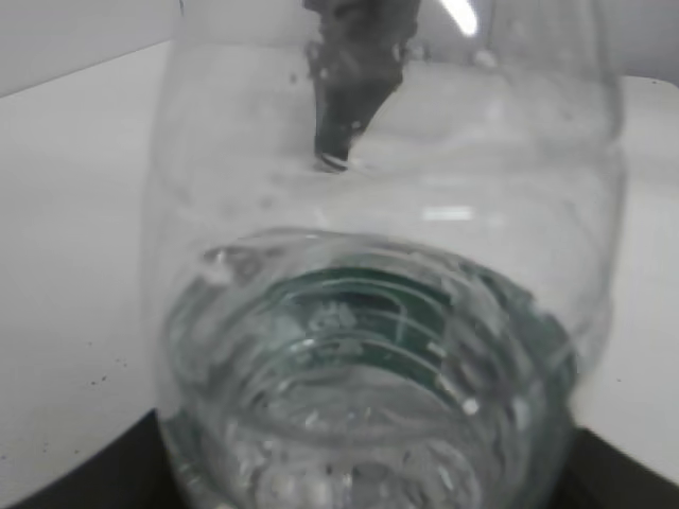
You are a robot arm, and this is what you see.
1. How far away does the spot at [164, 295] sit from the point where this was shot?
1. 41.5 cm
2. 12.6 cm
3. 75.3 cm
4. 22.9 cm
4.
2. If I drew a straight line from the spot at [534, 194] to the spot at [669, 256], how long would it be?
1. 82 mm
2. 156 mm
1.
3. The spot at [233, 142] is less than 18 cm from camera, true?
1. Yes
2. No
2.
